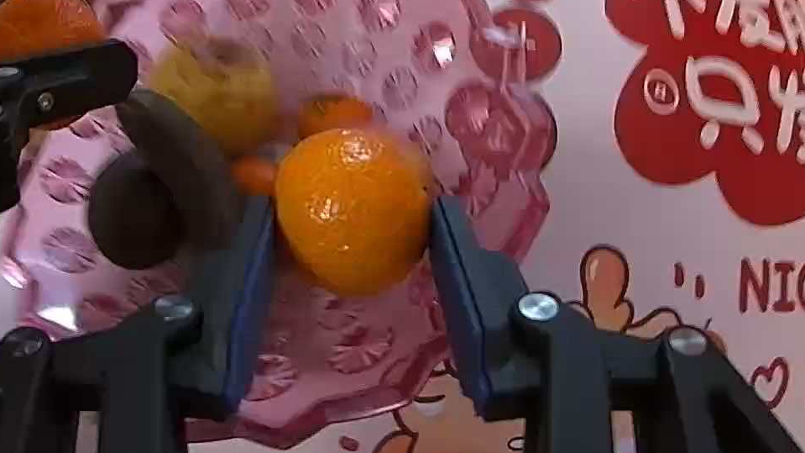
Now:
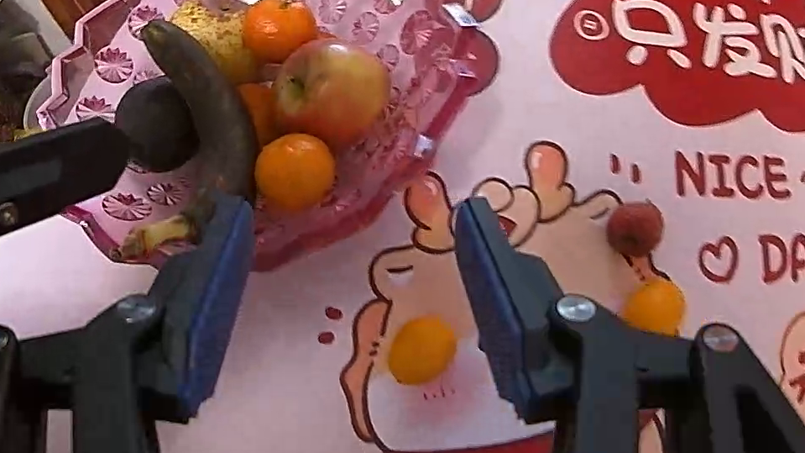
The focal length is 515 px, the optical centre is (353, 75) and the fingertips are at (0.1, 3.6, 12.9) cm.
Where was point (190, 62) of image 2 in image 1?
[173, 144]
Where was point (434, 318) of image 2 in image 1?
out of view
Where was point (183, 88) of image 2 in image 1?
[164, 171]
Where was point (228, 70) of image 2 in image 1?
[223, 142]
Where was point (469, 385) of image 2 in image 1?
out of view
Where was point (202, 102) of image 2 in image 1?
[188, 187]
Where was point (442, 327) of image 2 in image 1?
out of view
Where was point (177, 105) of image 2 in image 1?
[157, 193]
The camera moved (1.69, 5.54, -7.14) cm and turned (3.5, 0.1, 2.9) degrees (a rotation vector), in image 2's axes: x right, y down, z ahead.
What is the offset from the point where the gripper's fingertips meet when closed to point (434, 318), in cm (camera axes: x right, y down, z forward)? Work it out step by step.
Match in image 1: out of view, so can't triangulate
Depth by eye ≈ 22.7 cm
Right of the camera ≈ 3.9 cm
Down from the camera ≈ 11.8 cm
Offset = (right, down, depth) - fingertips = (3.9, 11.8, 22.7) - (0.1, 3.6, 12.9) = (3.8, 8.2, 9.8) cm
Between the fingers? no
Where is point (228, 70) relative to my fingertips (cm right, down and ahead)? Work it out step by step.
Match in image 1: (223, 142)
Lens distortion: small
Corrected for the turn = (223, 142) rotated by (-3.5, -0.1, -2.9) degrees = (225, 181)
Disparity in y = 181 - 70 = 111 px
Pixels from centre = 181 - 75 = 106 px
Depth = (focal length * move down - pixels from centre * move ahead) / disparity = (515 * 5.54 - 106 * (-7.14)) / 111 = (2853.1 - (-756.84)) / 111 = 3609.94 / 111 = 32.5 cm
Right of the camera = (x - centre x) * depth / focal length = (228 - 353) * 32.5 / 515 = -7.9 cm
Down from the camera = (y - centre y) * depth / focal length = (70 - 75) * 32.5 / 515 = -0.3 cm
Offset = (right, down, depth) - fingertips = (-7.9, -0.3, 32.5) - (0.1, 3.6, 12.9) = (-8.0, -3.9, 19.6) cm
Between the fingers? no
